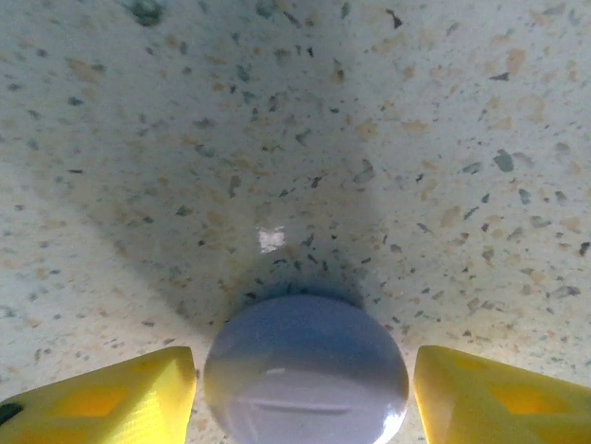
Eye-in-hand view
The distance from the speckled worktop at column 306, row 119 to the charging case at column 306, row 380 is 5 centimeters.
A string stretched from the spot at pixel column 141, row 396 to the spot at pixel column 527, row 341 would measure 9 centimeters.
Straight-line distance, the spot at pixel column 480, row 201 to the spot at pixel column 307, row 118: 4 centimeters.
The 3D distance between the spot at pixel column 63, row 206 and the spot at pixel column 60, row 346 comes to 5 centimeters.
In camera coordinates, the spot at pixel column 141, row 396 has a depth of 7 centimeters.
